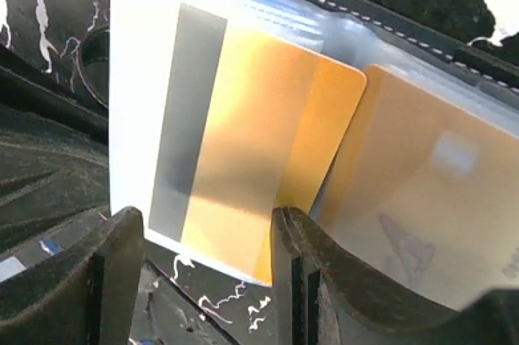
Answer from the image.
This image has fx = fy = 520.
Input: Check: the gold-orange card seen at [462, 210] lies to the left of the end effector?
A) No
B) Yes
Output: A
